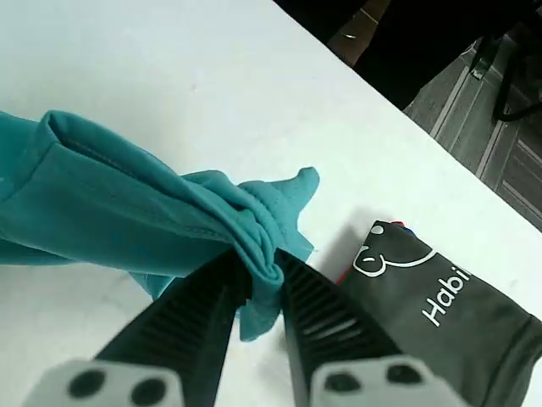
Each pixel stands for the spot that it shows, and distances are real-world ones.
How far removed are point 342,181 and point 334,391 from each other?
316mm

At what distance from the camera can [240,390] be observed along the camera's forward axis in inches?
11.66

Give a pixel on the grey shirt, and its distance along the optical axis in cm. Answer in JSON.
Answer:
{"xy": [432, 314], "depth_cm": 31.6}

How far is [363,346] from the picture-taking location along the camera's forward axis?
0.284 feet

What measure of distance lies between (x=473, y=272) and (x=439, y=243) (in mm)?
48

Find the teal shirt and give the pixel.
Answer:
(126,215)

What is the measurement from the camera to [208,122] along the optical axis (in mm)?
349

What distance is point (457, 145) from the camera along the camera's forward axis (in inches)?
55.81

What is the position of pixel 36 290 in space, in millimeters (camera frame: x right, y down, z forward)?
(-172, 61, 270)

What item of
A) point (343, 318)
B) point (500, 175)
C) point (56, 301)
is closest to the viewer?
point (343, 318)

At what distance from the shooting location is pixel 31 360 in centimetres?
25.8

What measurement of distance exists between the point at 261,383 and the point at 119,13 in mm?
343

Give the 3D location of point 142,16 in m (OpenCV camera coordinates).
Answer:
(-0.127, -0.173, 0.355)

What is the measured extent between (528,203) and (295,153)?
141.9 centimetres

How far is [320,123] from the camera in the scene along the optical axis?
38.8 cm

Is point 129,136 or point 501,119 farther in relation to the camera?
point 501,119

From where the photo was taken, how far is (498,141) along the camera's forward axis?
1489mm

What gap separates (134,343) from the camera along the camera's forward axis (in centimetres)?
8.6

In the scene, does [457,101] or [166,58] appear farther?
[457,101]
